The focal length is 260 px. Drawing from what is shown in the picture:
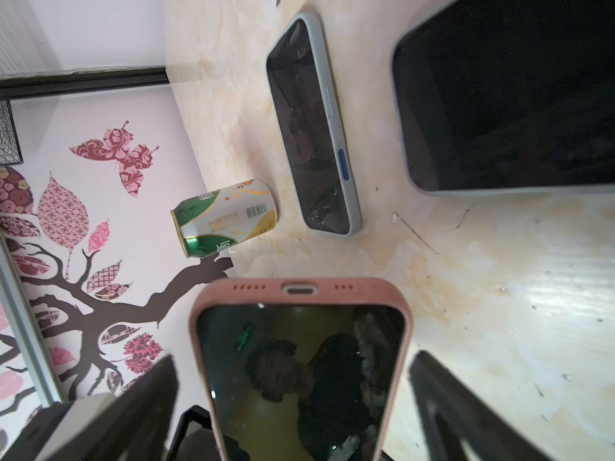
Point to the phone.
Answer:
[300, 379]

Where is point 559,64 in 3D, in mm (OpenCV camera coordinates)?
(79, -49, 84)

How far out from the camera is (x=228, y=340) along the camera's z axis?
3.42 inches

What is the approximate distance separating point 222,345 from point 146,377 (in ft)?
0.077

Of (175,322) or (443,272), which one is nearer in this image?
(443,272)

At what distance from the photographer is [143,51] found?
0.605 m

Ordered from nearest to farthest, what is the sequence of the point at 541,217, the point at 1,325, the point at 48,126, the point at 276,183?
the point at 541,217 → the point at 276,183 → the point at 1,325 → the point at 48,126

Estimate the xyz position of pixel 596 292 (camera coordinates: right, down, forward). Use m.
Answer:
(0.107, 0.021, 0.103)

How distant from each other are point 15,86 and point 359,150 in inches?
32.46

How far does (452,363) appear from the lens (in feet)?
0.564

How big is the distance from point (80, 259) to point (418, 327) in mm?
733

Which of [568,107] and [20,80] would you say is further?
[20,80]

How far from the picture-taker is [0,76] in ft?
1.700

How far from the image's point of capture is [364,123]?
0.165 meters

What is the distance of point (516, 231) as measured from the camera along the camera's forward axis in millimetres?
117

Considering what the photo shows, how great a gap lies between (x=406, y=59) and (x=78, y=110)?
2.660 feet

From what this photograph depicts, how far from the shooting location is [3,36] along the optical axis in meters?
0.451

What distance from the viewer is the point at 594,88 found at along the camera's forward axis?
3.16 inches
